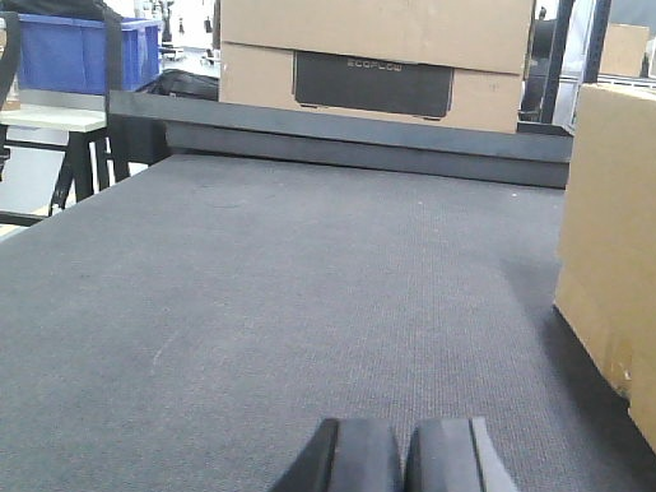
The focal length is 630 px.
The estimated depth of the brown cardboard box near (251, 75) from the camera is ninety-three centimetres.
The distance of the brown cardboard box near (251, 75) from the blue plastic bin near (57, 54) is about sixty-seven centimetres.
